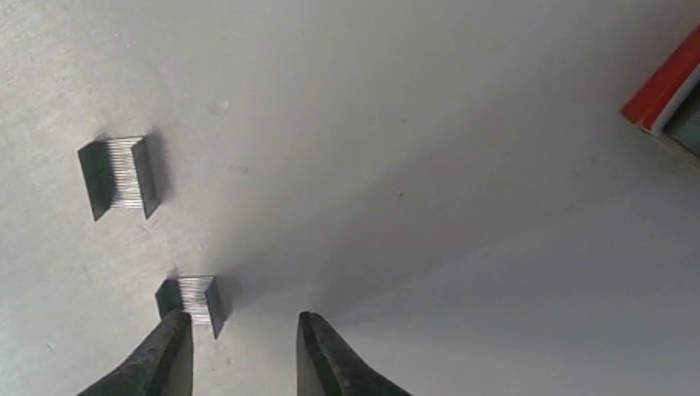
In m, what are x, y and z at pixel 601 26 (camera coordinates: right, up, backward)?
(0.044, 0.030, -0.128)

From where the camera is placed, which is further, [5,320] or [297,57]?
[5,320]

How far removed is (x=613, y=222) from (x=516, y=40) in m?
0.042

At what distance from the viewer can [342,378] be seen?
0.328 feet

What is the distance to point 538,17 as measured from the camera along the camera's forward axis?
0.128 metres

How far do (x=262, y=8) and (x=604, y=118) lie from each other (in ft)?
0.224

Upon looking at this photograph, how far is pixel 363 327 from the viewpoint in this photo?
0.153 metres

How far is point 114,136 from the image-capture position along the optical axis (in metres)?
0.141

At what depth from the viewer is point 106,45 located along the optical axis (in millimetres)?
134

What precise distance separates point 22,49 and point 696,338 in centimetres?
15.6

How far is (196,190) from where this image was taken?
0.144 meters

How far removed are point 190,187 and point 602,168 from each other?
84 mm

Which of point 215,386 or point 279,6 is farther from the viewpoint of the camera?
point 215,386

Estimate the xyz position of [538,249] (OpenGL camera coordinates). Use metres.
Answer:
(0.038, -0.011, -0.144)

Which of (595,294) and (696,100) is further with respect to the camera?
(595,294)

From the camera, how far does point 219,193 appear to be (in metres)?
0.144

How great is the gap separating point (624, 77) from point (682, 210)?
30mm

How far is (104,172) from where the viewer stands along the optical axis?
5.52 inches

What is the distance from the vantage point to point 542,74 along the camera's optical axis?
131 mm

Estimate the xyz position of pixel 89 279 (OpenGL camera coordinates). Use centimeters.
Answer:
(-6.4, -2.0, -15.4)

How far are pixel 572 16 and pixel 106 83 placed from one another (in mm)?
92
